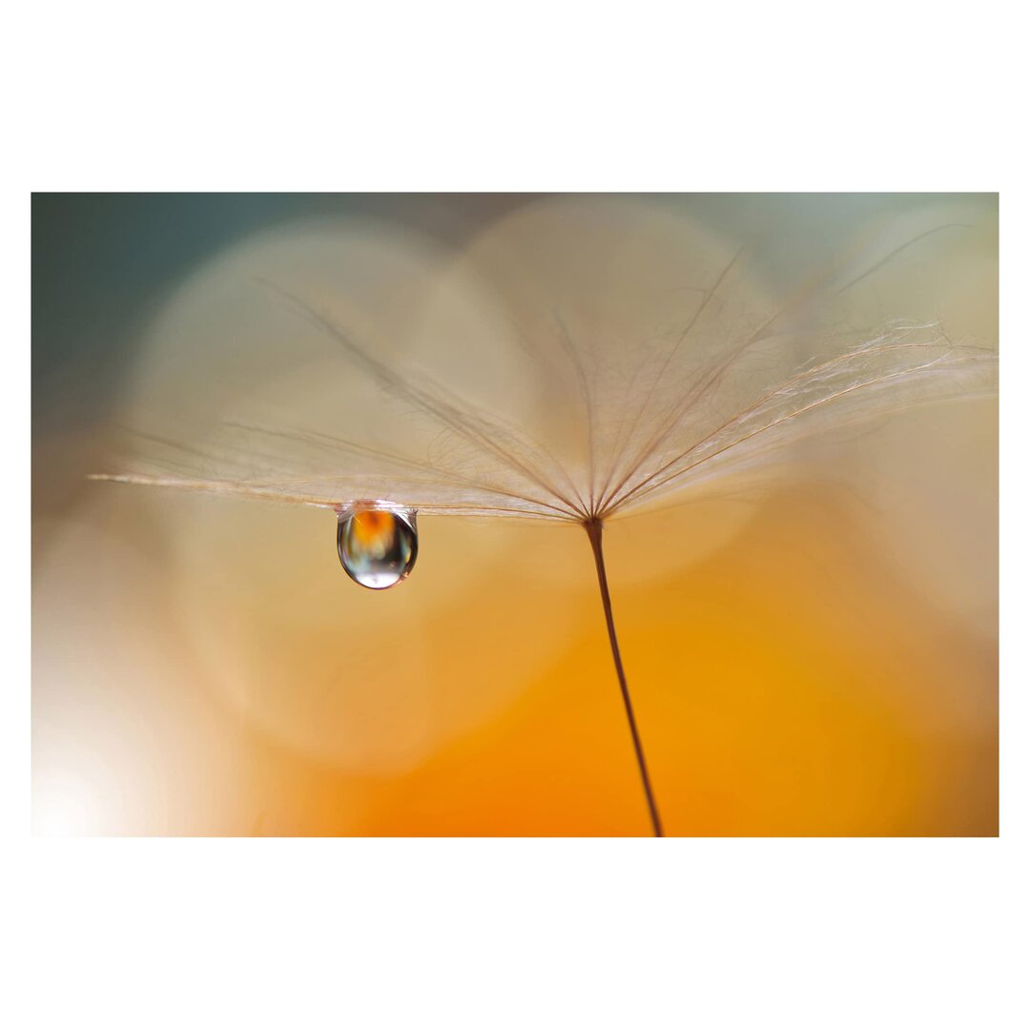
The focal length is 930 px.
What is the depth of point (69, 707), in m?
0.01
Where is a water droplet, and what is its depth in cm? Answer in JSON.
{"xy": [377, 543], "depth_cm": 1.3}
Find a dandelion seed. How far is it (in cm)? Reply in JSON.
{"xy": [583, 393], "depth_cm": 1.4}
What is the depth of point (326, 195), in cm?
1.5
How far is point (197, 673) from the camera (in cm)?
1.5
